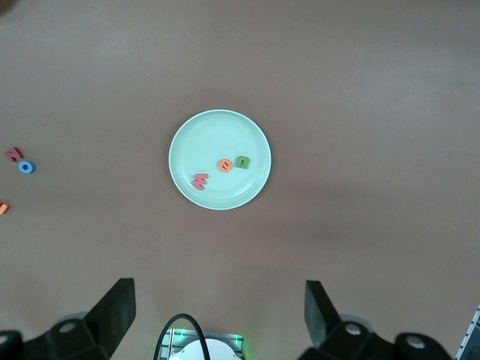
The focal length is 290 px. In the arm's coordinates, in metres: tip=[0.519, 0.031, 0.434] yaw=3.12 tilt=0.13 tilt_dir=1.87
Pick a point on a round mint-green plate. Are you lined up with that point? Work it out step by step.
Round mint-green plate: at (215, 135)
Spot straight below the gripper: (224, 159)
Gap right in the picture ≈ -0.017 m
Gap up in the picture ≈ 0.049 m
Picture right, in the arm's axes = (cos(yaw), sin(yaw)) = (cos(3.12), sin(3.12)) = (-1.000, 0.022)
Picture up, in the arm's axes = (-sin(yaw), cos(yaw)) = (-0.022, -1.000)
Move = gap right * picture right + gap up * picture up = -0.017 * (-1.000, 0.022) + 0.049 * (-0.022, -1.000) = (0.016, -0.049) m
Goal = tip + move = (0.519, 0.031) + (0.016, -0.049) = (0.535, -0.018) m
Length of the move = sqrt(0.016^2 + (-0.049)^2) = 0.052 m
Lined up (within 0.02 m)? 0.052 >= 0.02, so no
